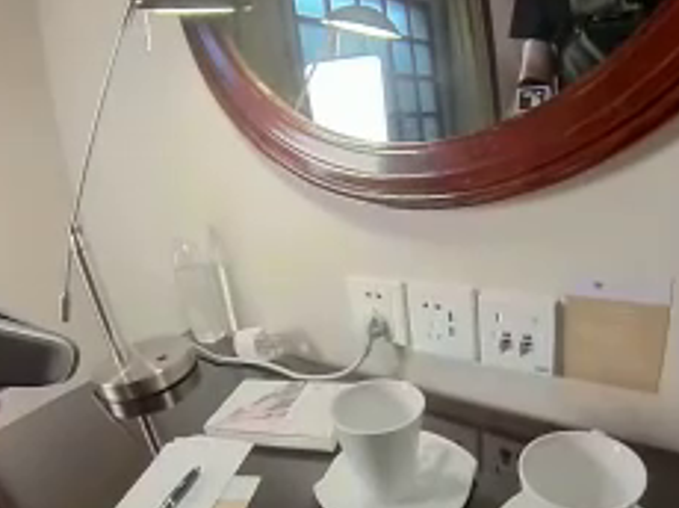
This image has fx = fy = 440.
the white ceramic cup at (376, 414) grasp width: 6.2 centimeters
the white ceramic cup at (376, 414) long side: 10.5 centimeters
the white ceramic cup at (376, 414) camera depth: 41.0 centimeters
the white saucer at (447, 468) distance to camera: 41.6 centimeters
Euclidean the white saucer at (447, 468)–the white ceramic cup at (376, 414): 9.0 centimeters
